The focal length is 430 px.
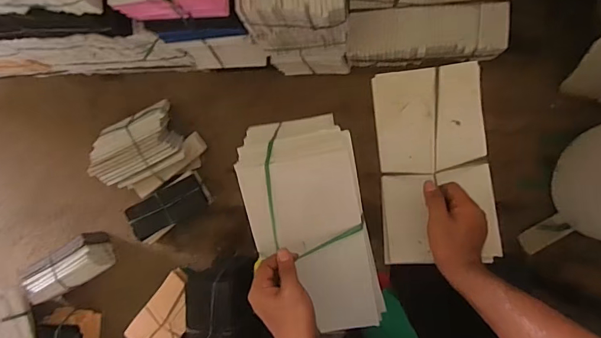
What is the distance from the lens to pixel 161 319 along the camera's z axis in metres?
1.39

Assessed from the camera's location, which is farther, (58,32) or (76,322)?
(76,322)

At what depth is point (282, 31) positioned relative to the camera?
3.749 ft

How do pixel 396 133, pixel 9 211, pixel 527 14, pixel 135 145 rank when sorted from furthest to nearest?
1. pixel 9 211
2. pixel 135 145
3. pixel 527 14
4. pixel 396 133

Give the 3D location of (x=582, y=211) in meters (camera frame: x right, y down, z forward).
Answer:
(0.773, 0.116, 1.177)

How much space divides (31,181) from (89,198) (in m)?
0.24

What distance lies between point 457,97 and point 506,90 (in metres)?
0.85

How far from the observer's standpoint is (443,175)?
60.7cm

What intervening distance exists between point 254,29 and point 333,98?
1.495ft

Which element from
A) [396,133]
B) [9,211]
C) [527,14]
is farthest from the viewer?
[9,211]

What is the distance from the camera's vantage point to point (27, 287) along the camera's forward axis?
1395mm

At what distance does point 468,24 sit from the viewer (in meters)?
1.23

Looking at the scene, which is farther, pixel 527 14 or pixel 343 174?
pixel 527 14

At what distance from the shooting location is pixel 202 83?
1.55 metres

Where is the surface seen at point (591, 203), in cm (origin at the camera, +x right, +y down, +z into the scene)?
(74.4, 8.9, 110.0)

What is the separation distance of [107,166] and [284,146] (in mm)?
1057

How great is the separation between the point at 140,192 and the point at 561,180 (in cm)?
133.8

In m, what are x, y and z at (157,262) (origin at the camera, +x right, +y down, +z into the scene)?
(-0.514, 0.335, 1.544)

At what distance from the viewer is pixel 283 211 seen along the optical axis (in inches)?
24.04

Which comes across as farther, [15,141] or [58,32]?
[15,141]

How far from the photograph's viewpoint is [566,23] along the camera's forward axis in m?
1.20

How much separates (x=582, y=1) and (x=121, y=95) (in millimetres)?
1487

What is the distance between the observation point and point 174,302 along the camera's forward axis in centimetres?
139.2
